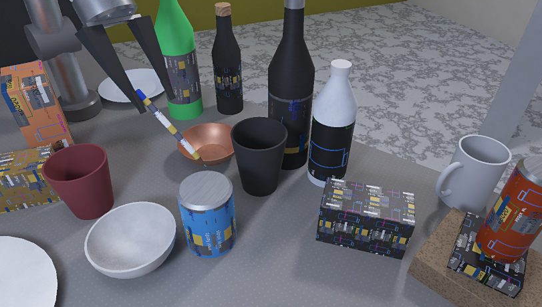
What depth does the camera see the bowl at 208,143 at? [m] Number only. 0.726
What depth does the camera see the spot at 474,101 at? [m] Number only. 2.121
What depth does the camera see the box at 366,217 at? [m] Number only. 0.491
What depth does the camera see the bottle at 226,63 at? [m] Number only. 0.737
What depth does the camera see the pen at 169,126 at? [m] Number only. 0.492
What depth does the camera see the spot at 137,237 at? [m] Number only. 0.548
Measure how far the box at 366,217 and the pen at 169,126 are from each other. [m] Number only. 0.294
